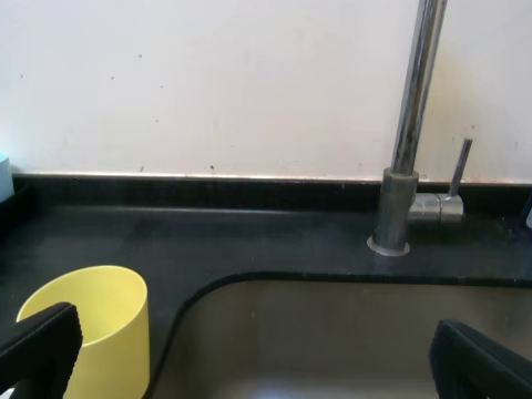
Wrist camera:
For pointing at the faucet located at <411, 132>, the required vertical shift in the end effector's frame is down.
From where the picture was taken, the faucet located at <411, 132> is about 14.6 inches away.
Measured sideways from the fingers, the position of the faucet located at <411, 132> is 6.1 inches to the right.
